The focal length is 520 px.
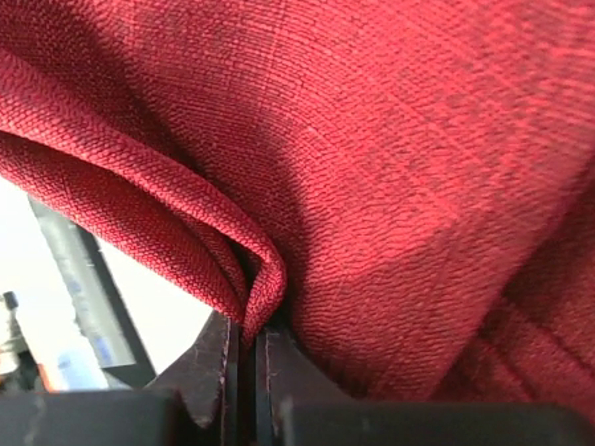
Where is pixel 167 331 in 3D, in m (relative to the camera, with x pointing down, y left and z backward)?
(0.053, 0.063, -0.246)

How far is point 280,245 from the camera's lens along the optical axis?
0.394ft

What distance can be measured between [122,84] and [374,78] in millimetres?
59

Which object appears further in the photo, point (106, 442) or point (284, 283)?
point (284, 283)

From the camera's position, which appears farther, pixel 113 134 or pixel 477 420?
pixel 113 134

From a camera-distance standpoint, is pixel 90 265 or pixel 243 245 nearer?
pixel 243 245

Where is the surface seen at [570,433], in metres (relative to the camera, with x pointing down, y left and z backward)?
(0.013, -0.017, -0.033)

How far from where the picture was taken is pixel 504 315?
0.09 meters

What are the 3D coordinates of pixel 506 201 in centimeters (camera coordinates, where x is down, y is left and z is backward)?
(-0.3, -3.1, -7.9)

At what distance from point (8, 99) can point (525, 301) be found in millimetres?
99

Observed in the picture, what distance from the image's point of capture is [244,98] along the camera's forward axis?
0.11 m

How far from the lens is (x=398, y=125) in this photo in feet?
0.30

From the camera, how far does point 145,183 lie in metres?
0.11

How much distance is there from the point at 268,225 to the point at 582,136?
0.224ft

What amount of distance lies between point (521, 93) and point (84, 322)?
1.267 feet

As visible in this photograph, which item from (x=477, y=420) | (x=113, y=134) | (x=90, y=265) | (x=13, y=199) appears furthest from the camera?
(x=13, y=199)

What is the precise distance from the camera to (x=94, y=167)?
0.11 metres

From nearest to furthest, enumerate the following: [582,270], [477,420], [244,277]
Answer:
[477,420] → [582,270] → [244,277]

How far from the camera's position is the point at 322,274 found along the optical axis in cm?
10.9

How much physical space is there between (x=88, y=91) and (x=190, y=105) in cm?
2.3

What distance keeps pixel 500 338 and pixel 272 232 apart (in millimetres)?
54

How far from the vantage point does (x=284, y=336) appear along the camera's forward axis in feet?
0.36

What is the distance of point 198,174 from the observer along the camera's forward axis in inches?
4.97
